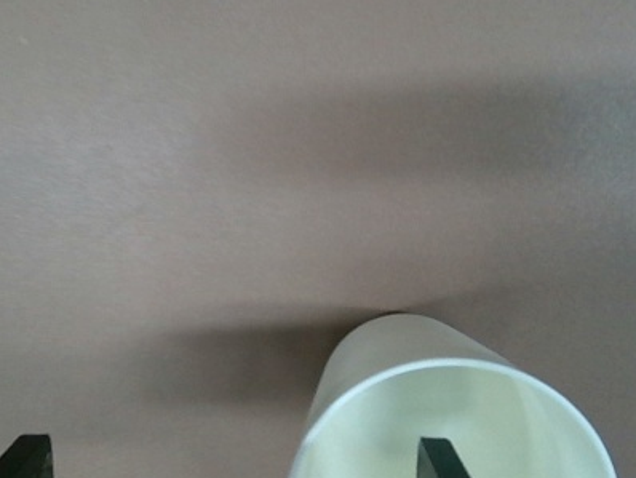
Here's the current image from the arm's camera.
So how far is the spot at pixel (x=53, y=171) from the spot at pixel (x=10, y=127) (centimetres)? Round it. ~2 centimetres
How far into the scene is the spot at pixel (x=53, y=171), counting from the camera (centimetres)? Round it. ~22 centimetres
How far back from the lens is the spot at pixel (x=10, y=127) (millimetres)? ~214 millimetres
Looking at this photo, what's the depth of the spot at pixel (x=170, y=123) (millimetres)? ~215 millimetres
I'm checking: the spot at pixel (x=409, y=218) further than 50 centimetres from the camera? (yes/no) no
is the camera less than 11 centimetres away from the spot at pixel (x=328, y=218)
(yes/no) no
